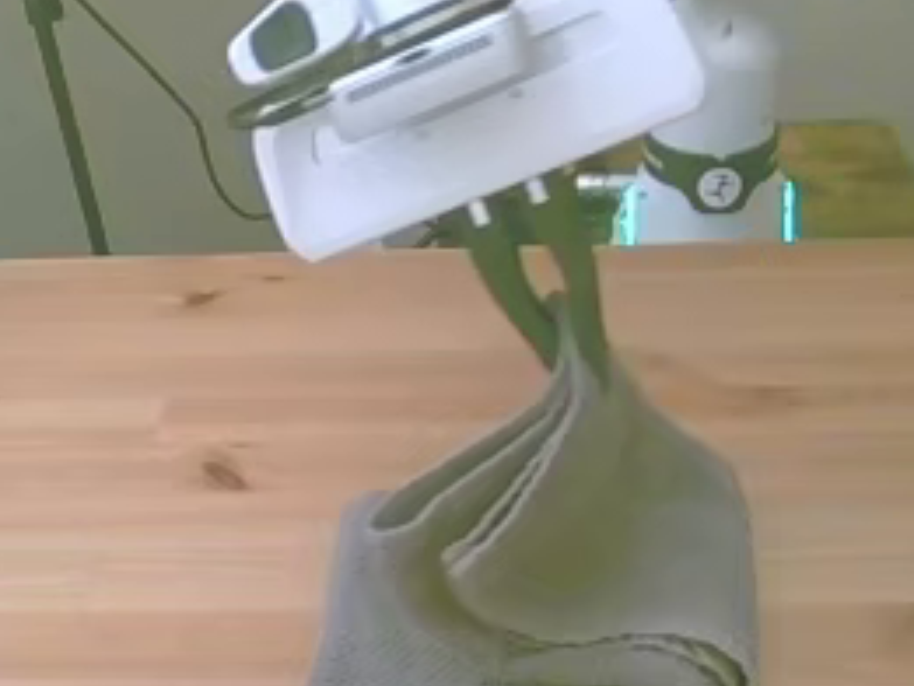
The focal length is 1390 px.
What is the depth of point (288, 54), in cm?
58.4
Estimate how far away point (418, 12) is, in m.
0.560
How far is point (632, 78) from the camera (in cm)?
57.7
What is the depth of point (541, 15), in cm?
57.7
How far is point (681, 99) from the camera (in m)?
0.576
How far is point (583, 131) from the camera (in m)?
0.585
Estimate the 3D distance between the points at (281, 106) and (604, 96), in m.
0.138
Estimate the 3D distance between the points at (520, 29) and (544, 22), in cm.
1.1
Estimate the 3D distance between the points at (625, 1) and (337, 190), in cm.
14.8
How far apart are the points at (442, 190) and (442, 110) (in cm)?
3.4
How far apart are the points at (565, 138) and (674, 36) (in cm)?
6.1
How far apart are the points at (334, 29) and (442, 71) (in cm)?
5.0
